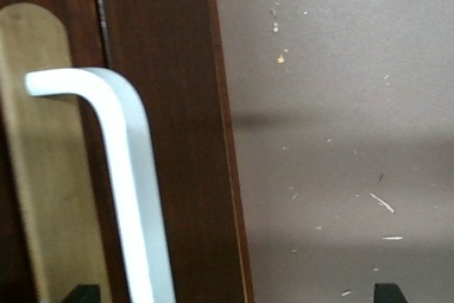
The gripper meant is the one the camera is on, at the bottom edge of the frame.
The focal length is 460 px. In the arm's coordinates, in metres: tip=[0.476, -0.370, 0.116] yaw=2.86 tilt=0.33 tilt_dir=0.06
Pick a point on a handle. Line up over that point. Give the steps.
Handle: at (128, 227)
Where the gripper would land: (313, 189)
Error right in the picture ≈ -0.021 m
Error up in the picture ≈ 0.038 m, after correcting for the viewing angle (in raw pixels, the point is below the landing spot)
Picture right, in the arm's axes = (cos(yaw), sin(yaw)) = (cos(2.86), sin(2.86)) = (-0.961, 0.278)
Picture up, in the arm's axes = (-sin(yaw), cos(yaw)) = (-0.278, -0.961)
Move = error right × picture right + error up × picture up = -0.021 × (-0.961, 0.278) + 0.038 × (-0.278, -0.961) = (0.010, -0.042) m
Goal = tip + move = (0.476, -0.370) + (0.010, -0.042) = (0.486, -0.412) m
Distance to move = √(0.010² + (-0.042)²) = 0.043 m
Lined up to begin with (within 0.02 m)? 0.043 ≥ 0.02, so no
